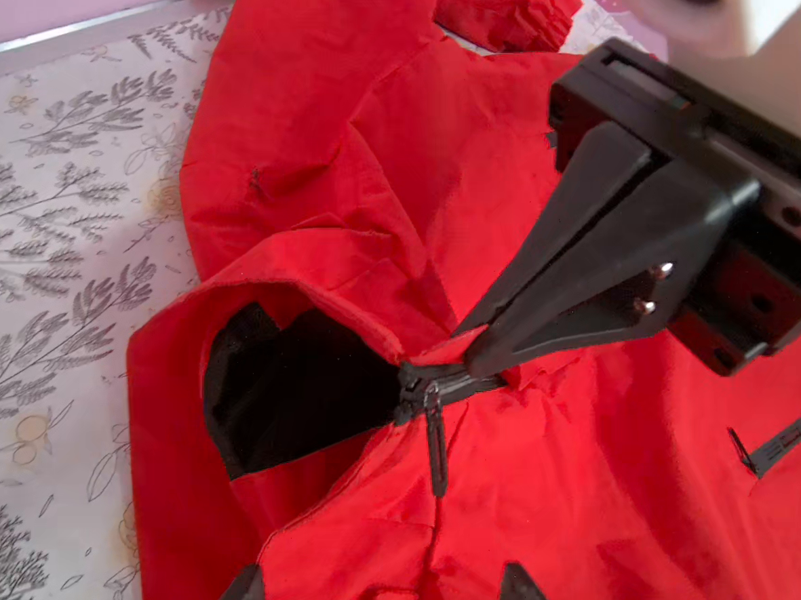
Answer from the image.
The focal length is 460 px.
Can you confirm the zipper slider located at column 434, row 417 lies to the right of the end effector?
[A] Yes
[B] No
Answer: [A] Yes
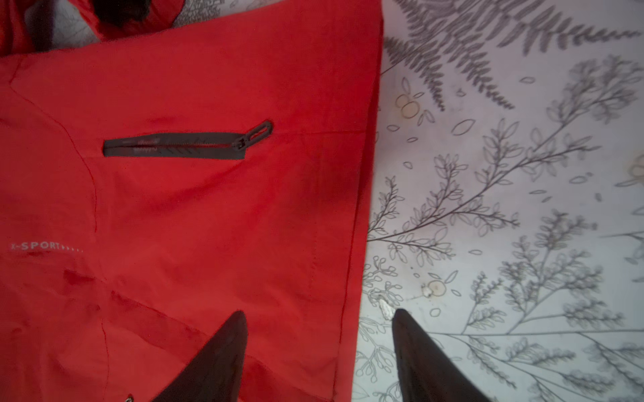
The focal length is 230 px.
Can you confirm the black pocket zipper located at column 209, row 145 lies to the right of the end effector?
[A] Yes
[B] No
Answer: [B] No
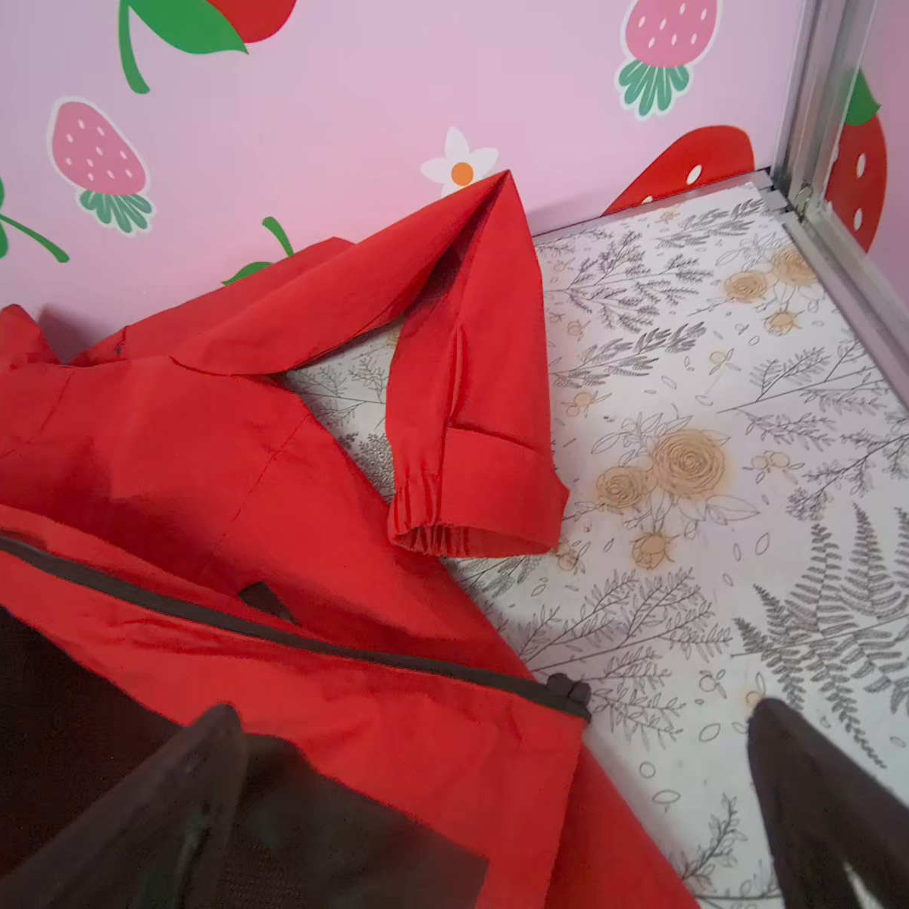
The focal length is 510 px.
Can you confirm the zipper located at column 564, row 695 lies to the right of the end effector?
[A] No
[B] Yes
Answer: [B] Yes
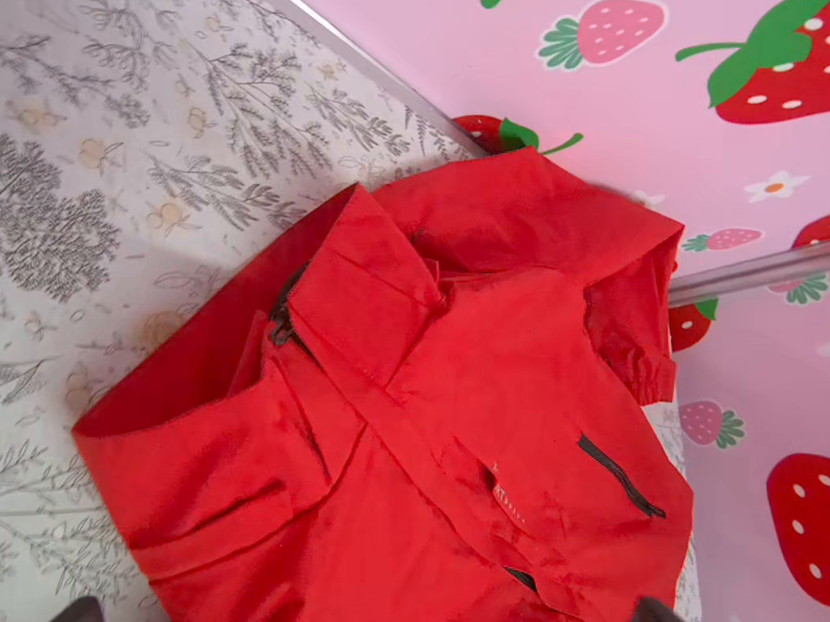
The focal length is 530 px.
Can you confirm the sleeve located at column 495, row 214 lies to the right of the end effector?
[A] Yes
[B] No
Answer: [A] Yes
